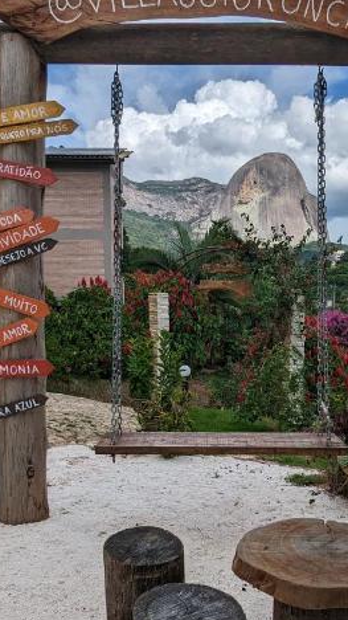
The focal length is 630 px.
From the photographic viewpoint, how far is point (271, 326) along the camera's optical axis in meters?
9.16

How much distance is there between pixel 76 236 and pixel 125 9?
14.8m

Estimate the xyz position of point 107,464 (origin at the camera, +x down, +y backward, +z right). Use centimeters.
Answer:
(166, -672, -70)

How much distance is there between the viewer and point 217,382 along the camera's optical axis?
10620 millimetres

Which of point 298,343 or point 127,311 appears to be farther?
point 127,311

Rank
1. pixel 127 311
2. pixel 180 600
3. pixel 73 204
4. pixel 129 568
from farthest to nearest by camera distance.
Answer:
pixel 73 204
pixel 127 311
pixel 129 568
pixel 180 600

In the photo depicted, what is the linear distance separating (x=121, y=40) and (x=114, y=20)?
7.9 inches

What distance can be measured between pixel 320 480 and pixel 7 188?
12.7 ft

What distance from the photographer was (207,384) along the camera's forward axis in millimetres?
12067

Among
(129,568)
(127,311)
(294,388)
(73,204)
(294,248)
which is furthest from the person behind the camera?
(73,204)

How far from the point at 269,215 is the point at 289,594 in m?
75.5

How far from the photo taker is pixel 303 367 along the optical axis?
8207mm

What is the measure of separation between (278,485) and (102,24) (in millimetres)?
4139

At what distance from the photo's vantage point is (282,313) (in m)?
9.15

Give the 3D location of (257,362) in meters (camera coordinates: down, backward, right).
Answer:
(0.79, -9.27, 1.25)

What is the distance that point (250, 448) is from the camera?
4129mm

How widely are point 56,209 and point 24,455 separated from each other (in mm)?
14904

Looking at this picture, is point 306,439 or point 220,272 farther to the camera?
point 220,272

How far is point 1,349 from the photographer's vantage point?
14.9ft

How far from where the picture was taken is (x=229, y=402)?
968 cm

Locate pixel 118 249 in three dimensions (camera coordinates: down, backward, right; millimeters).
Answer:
(-427, -4557, -392)

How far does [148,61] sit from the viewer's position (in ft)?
14.1
